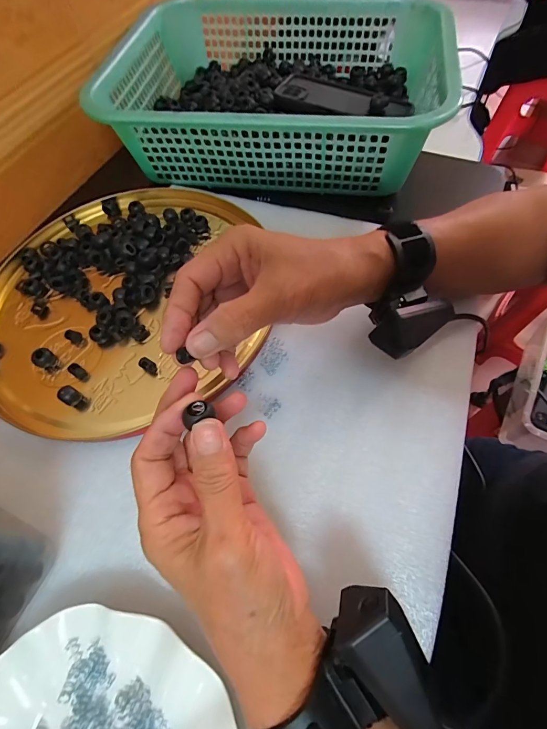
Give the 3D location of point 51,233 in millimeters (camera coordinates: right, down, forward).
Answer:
(-255, -151, 410)

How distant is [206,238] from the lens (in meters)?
0.388

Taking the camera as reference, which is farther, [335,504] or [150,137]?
[150,137]

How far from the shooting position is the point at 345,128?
31.6 centimetres

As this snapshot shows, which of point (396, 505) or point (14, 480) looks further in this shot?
point (14, 480)

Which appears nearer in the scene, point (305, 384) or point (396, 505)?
point (396, 505)

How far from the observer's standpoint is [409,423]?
0.278m

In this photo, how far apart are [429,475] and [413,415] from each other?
0.157 feet

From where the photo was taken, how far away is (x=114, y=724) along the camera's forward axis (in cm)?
20.2

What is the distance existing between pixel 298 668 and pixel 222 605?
2.03 inches

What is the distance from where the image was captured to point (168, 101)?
46.5 centimetres

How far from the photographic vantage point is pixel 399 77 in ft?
1.529

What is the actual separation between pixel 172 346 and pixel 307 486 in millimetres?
143

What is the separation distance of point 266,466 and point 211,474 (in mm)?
97

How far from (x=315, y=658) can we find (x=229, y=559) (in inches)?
2.98

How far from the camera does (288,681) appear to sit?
0.523ft

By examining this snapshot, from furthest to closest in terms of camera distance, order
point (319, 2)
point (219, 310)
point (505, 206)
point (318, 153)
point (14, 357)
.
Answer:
point (319, 2) → point (318, 153) → point (14, 357) → point (505, 206) → point (219, 310)

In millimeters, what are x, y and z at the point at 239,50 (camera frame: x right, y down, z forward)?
(-48, -450, 502)

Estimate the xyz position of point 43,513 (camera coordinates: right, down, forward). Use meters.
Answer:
(-0.171, 0.111, 0.265)

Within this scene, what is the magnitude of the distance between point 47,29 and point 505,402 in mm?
929

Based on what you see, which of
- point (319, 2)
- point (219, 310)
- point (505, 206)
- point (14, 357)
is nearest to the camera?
point (219, 310)

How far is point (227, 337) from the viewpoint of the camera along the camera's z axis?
0.201m

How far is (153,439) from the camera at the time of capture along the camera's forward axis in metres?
0.189
